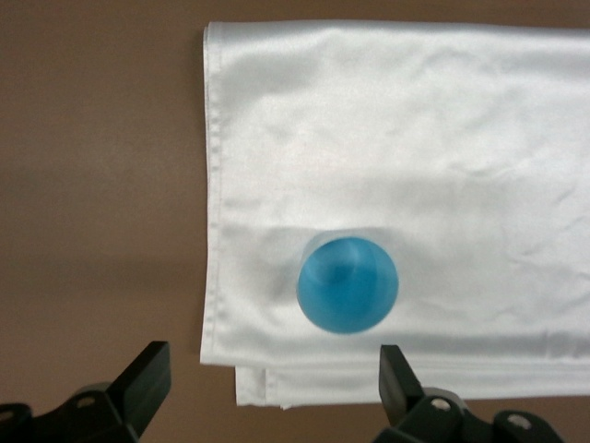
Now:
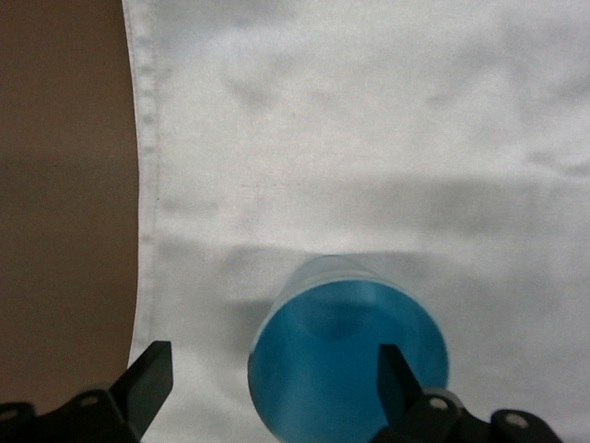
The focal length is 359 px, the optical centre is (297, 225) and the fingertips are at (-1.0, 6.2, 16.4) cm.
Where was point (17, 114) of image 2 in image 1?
[126, 148]
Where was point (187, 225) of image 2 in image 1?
[240, 215]
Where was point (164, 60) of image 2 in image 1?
[226, 114]
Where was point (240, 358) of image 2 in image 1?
[276, 298]
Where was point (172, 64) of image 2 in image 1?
[230, 115]
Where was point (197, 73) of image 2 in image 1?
[245, 120]
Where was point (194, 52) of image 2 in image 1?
[243, 108]
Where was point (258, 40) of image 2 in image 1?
[283, 99]
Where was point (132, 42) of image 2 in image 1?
[208, 105]
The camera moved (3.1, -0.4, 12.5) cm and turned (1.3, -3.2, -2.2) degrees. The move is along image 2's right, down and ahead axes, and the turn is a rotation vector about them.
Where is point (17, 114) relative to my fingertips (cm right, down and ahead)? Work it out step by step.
Match in image 1: (126, 148)
Lens distortion: small
With the camera's turn undone = (126, 148) rotated by (-1.3, 3.2, 2.2) degrees = (154, 152)
Shift in x = 154 - 17 = 137 px
Pixels from centre = 154 - 297 = -143 px
Depth = (focal length × move right - pixels from centre × move ahead) / shift = (359 × 3.1 - (-143) × 12.5) / 137 = (1112.9 - (-1787.5)) / 137 = 2900.4 / 137 = 21.2 cm
Right of the camera ≈ -16.7 cm
Down from the camera ≈ -6.6 cm
From the fingertips = (right, down, depth) - fingertips = (-16.7, -6.6, 21.2) - (-1.0, 6.2, 16.4) = (-15.7, -12.8, 4.8) cm
Between the fingers? no
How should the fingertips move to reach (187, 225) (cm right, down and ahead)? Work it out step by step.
Match in image 1: (240, 215)
Lens distortion: small
With the camera's turn undone = (240, 215) rotated by (-1.3, 3.2, 2.2) degrees = (261, 221)
Shift in x = 261 - 187 = 74 px
Pixels from centre = 261 - 297 = -36 px
Depth = (focal length × move right - pixels from centre × move ahead) / shift = (359 × 3.1 - (-36) × 12.5) / 74 = (1112.9 - (-450)) / 74 = 1562.9 / 74 = 21.1 cm
Right of the camera = (x - centre x) × depth / focal length = (187 - 297) × 21.1 / 359 = -6.5 cm
Down from the camera = (y - centre y) × depth / focal length = (225 - 225) × 21.1 / 359 = 0.0 cm
From the fingertips = (right, down, depth) - fingertips = (-6.5, 0.0, 21.1) - (-1.0, 6.2, 16.4) = (-5.5, -6.2, 4.7) cm
Between the fingers? no
